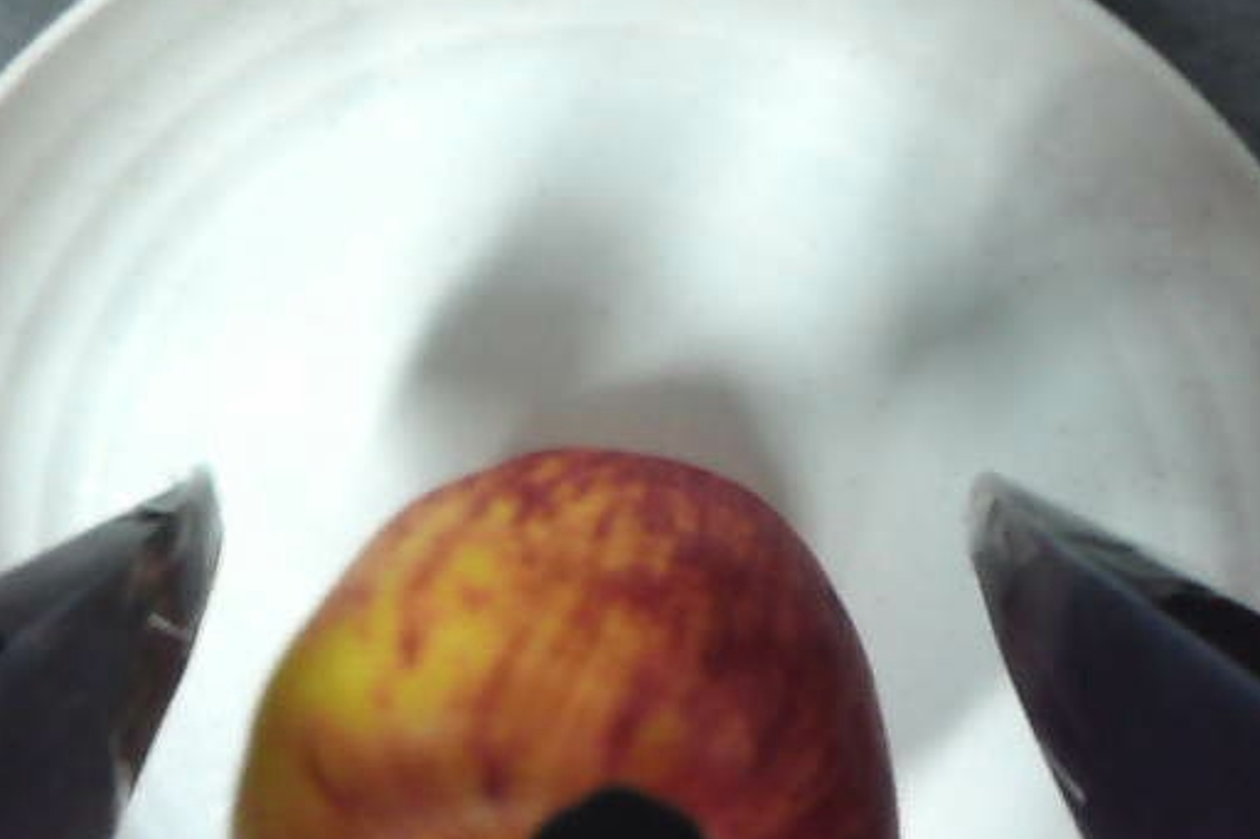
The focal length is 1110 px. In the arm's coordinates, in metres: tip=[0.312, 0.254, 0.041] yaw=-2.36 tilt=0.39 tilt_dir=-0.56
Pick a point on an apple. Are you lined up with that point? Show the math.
Apple: at (577, 677)
Spot straight below the gripper: (599, 506)
Gap right in the image ≈ 0.001 m
Gap up in the image ≈ -0.008 m
Image right, in the arm's axes = (cos(yaw), sin(yaw)) = (cos(-2.36), sin(-2.36)) = (-0.710, -0.704)
Image up, in the arm's axes = (-sin(yaw), cos(yaw)) = (0.704, -0.710)
Move = gap right * image right + gap up * image up = 0.001 * (-0.710, -0.704) + (-0.008) * (0.704, -0.710) = (-0.006, 0.005) m
Goal = tip + move = (0.312, 0.254) + (-0.006, 0.005) = (0.306, 0.259) m
Length of the move = sqrt((-0.006)^2 + 0.005^2) = 0.008 m
Lined up (within 0.02 m)? 0.008 < 0.02, so yes
